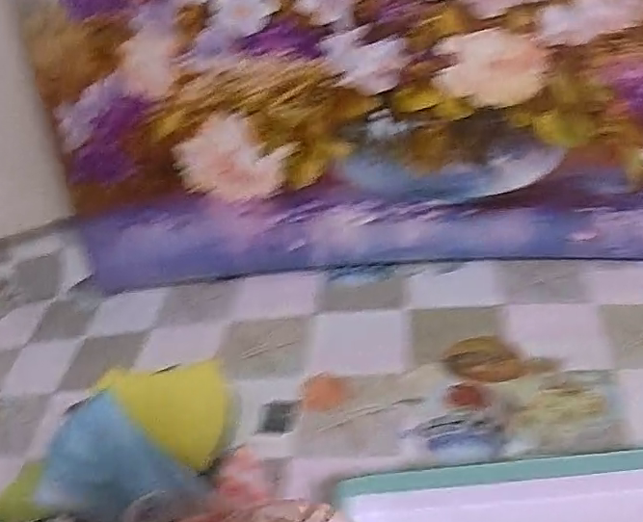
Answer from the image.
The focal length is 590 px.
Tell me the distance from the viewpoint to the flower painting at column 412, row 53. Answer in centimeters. 40.0 centimeters.
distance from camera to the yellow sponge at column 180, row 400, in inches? 13.3 inches.
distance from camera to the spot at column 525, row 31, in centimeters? 37.9 centimeters.
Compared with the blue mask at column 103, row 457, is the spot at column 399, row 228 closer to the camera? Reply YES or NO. NO.
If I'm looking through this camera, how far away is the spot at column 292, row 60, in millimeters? 415 millimeters.
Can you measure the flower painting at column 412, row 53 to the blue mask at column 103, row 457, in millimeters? 331 millimeters.
